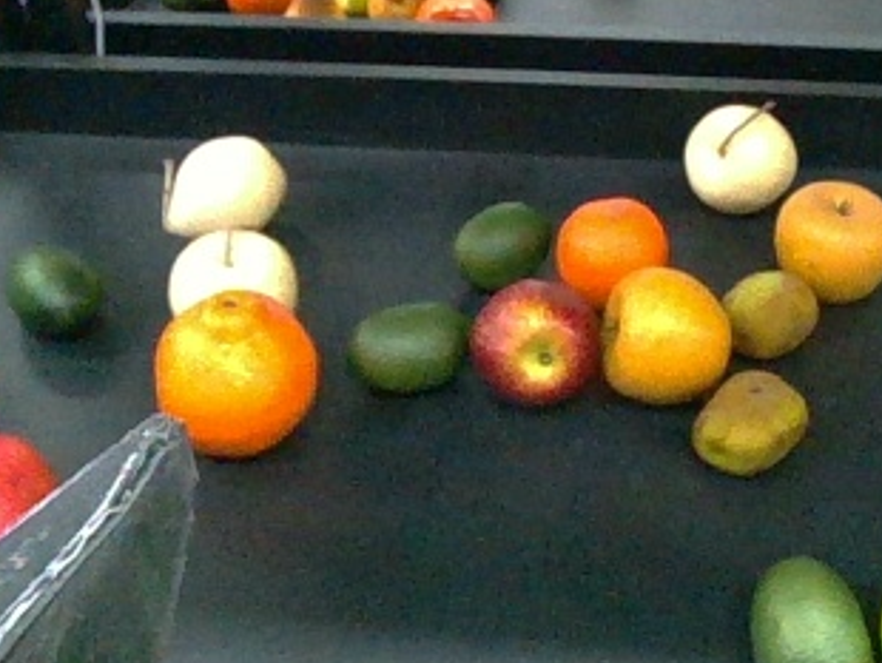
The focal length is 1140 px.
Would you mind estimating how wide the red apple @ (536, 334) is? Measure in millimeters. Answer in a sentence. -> The red apple @ (536, 334) is approximately 82 millimeters in width.
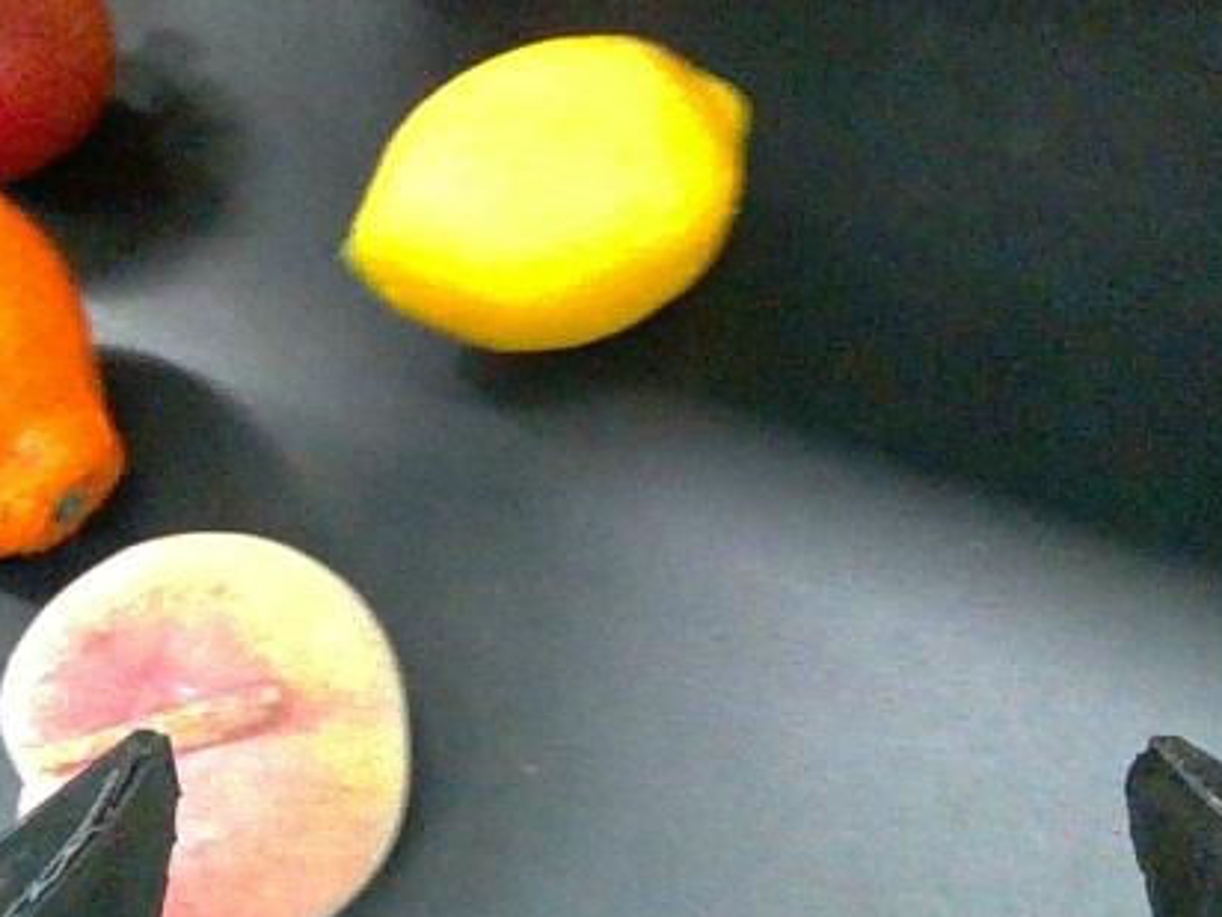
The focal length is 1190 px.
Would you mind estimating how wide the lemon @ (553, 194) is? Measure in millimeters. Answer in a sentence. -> The lemon @ (553, 194) is approximately 72 millimeters in width.
